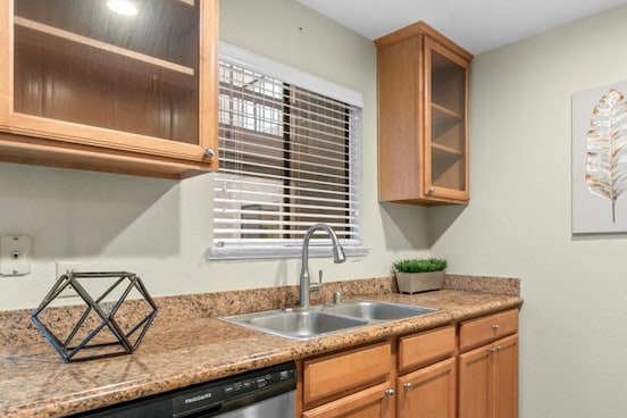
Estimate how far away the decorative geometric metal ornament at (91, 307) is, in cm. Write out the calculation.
Endpoints: (31, 314), (156, 314)
True size ≈ 36.7 cm
Size in the image = 156 - 31 = 125 px
Focal length ≈ 430 px
Distance = focal length × true size / size in the image = 430 × 36.7 / 125 = 126.2 cm
